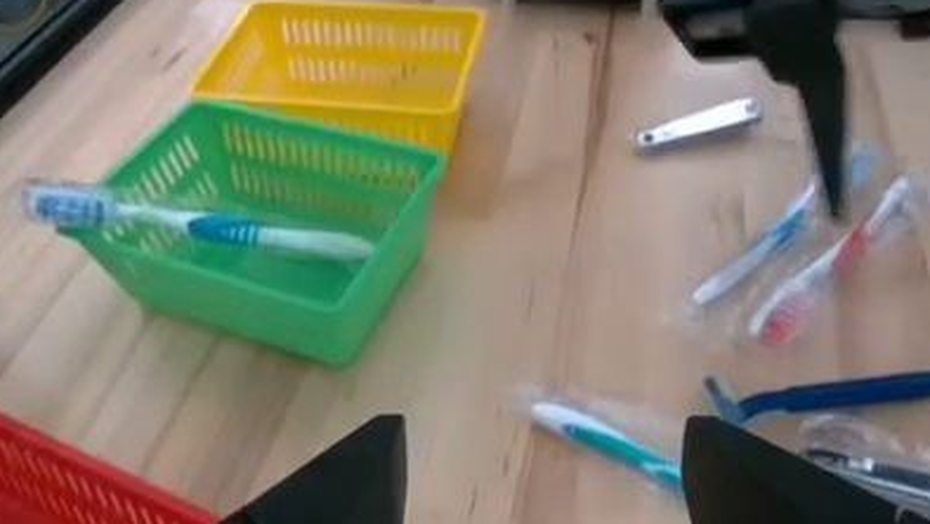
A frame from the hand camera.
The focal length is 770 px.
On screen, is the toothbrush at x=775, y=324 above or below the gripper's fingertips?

Above.

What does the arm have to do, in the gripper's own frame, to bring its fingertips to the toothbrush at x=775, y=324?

132 mm right, 72 mm down and 253 mm forward.

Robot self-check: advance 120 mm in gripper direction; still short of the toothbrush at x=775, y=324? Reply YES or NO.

YES.

